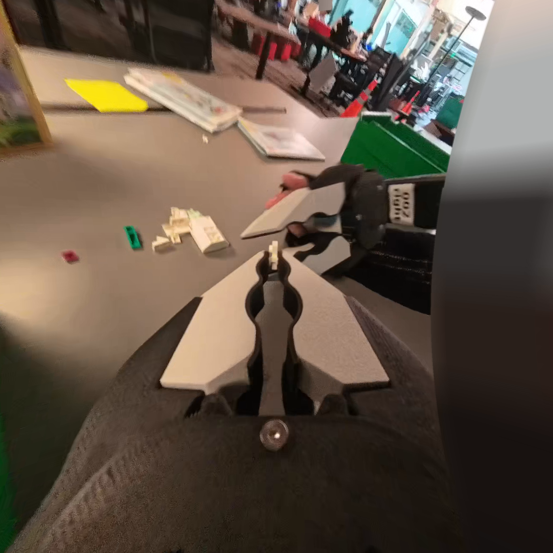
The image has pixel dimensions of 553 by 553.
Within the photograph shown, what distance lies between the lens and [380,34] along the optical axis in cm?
492.7

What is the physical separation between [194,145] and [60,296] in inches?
11.82

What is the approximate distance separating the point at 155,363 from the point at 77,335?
0.15 meters

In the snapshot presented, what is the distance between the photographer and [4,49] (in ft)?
0.62

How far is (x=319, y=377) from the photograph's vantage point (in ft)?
0.22

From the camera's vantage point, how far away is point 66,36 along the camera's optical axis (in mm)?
2107

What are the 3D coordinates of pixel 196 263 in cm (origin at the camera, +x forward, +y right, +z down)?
(24.2, -8.3, -1.3)

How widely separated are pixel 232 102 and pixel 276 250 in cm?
55.3

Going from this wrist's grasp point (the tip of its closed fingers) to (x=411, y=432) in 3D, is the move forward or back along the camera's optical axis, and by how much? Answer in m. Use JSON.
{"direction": "back", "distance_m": 0.098}

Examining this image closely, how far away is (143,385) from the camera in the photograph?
63 mm

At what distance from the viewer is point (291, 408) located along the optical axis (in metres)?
0.19

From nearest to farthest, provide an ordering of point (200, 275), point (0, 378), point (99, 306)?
1. point (0, 378)
2. point (99, 306)
3. point (200, 275)

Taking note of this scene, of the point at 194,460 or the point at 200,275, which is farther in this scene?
the point at 200,275

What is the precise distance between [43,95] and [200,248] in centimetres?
31.2

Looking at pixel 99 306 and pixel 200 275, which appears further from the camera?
pixel 200 275

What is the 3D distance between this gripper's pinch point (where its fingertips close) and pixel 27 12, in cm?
371.3

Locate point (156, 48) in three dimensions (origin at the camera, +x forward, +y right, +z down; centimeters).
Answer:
(157.3, -81.5, -154.6)

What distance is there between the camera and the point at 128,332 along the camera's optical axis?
182 millimetres

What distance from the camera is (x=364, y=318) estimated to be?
0.282 feet

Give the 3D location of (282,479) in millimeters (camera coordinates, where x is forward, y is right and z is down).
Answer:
(44, 1, 38)

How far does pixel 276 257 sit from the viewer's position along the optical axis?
142 millimetres

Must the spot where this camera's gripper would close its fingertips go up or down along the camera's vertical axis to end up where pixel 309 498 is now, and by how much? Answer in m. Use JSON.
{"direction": "down", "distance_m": 0.055}

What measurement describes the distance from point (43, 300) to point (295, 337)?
20.4 cm

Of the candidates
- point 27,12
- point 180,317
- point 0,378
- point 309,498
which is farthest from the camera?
point 27,12

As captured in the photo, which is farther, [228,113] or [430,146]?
[430,146]

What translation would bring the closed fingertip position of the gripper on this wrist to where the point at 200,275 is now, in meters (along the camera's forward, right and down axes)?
(0.084, -0.077, 0.014)

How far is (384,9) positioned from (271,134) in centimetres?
715.4
